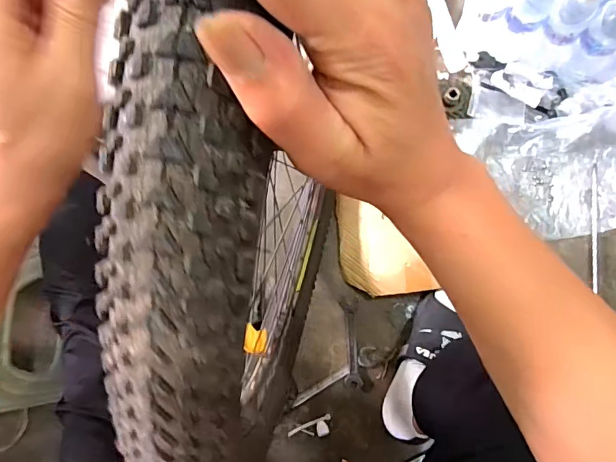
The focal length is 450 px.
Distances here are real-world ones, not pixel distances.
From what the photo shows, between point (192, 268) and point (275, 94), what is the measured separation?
0.213ft

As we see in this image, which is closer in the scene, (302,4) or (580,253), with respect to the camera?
(302,4)

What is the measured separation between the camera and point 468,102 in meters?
0.771

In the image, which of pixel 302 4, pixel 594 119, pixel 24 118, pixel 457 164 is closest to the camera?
pixel 302 4

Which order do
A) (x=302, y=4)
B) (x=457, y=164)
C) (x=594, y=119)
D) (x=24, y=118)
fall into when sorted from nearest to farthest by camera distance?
(x=302, y=4), (x=457, y=164), (x=24, y=118), (x=594, y=119)

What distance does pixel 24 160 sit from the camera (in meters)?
0.240

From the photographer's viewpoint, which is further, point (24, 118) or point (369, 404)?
point (369, 404)

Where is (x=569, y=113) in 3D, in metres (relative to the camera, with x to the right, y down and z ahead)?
(0.457, -0.205, 0.752)

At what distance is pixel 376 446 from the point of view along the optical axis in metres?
0.755

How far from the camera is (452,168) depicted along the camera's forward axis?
20.4cm

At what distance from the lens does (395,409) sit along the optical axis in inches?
26.18

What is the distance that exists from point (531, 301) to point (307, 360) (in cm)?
62.1

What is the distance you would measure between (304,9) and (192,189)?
0.066 m

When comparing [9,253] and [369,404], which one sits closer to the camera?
[9,253]

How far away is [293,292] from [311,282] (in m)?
0.059

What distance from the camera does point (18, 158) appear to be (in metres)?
0.237

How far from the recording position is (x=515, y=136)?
76.7cm

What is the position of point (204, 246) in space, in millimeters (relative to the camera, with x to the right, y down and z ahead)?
(-35, 5, 156)

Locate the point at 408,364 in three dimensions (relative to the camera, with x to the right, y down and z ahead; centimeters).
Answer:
(15.5, 20.5, 67.8)

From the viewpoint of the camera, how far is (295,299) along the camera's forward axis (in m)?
0.664

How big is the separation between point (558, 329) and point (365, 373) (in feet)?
1.993

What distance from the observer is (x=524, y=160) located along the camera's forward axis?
0.775 metres

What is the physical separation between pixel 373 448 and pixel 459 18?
30.37 inches
